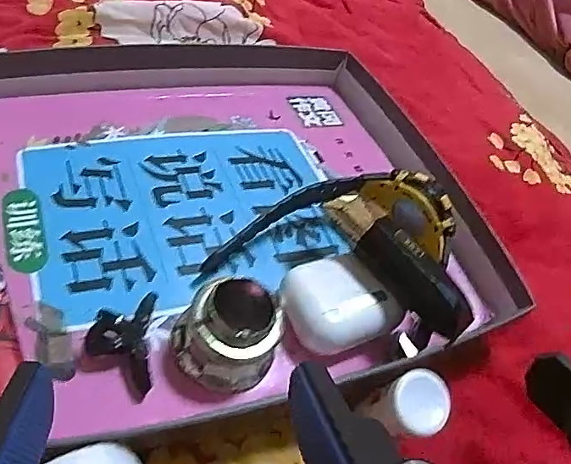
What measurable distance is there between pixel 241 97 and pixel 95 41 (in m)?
0.117

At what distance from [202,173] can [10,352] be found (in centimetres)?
14.5

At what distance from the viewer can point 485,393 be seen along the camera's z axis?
25.5cm

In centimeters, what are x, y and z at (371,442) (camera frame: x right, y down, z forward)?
(1.7, 3.9, 9.1)

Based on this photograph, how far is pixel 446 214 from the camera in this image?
0.867 feet

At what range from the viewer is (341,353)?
23.3cm

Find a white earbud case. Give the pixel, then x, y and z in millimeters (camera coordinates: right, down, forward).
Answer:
[329,311], at (20, 34, 221)

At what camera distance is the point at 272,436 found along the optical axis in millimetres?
209

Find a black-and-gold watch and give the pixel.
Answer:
(401,222)

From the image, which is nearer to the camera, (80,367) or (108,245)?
(80,367)

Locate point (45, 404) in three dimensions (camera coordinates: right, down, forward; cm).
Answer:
(-5.3, 3.9, 10.3)

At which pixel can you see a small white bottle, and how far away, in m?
(418,400), 0.191 m

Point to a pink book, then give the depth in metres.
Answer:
(97, 171), 0.258 metres

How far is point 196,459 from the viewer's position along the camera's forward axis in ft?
0.626

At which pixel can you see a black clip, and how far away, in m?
[126,340], 0.189 m

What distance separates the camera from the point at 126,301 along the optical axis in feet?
0.705

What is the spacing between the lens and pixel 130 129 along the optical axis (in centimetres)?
28.7

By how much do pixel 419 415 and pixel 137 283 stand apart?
13.2 centimetres

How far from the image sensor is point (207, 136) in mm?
303

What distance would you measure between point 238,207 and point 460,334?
12.9 cm

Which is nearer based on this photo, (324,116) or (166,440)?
(166,440)

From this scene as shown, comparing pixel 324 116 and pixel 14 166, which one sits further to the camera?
pixel 324 116
